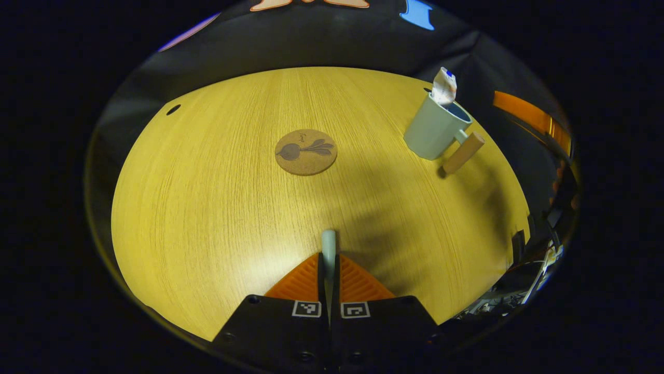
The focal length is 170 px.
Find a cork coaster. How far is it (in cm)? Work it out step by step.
Location: (306, 152)
Edges: (275, 152), (337, 152)
Apparent size = 337 - 275 = 62 px
Physical size ≈ 8.0 cm
Distance from the camera = focal length * physical size / apparent size = 170 * 8.0 / 62 = 21.9 cm
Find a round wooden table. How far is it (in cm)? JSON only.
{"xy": [207, 208], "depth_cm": 15.8}
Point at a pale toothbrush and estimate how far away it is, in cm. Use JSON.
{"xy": [328, 240], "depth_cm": 14.6}
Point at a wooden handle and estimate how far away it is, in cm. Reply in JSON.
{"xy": [464, 153], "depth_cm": 15.9}
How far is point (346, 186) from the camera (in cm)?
19.1
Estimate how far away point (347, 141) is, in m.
0.227
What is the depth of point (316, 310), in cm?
6.2
